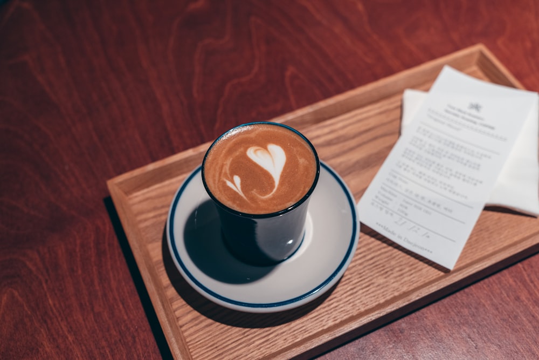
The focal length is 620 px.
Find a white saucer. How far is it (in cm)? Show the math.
Pixel: (263, 280)
Edge pixels: (171, 254), (356, 246)
Size in pixels = √((356 - 171)² + (254 - 246)²) = 185 px
True size ≈ 14.1 cm
Distance from the camera = focal length × true size / size in pixels = 620 × 14.1 / 185 = 47.3 cm
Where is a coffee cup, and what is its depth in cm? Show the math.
Pixel: (261, 189)
Edge pixels: (260, 122), (263, 264)
Size in pixels = √((263 - 260)² + (264 - 122)²) = 142 px
True size ≈ 10.2 cm
Distance from the camera = focal length × true size / size in pixels = 620 × 10.2 / 142 = 44.5 cm
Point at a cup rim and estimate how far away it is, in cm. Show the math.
Pixel: (266, 214)
Edge pixels: (202, 182), (319, 168)
Size in pixels = √((319 - 202)² + (182 - 168)²) = 118 px
True size ≈ 7.9 cm
Distance from the camera = focal length × true size / size in pixels = 620 × 7.9 / 118 = 41.5 cm
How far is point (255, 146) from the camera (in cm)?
45.6
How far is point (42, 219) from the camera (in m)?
0.53
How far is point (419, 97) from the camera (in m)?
0.57
